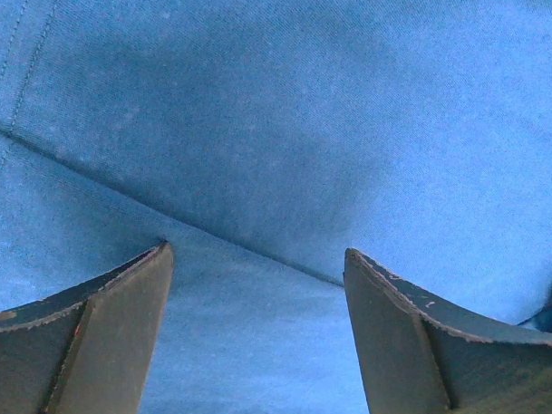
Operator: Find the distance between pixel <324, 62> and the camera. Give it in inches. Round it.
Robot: 6
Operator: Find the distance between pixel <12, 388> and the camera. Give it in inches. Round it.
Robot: 2
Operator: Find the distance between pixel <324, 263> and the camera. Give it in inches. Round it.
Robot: 8
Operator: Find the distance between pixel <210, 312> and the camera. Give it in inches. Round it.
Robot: 7
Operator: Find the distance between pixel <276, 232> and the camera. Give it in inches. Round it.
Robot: 7
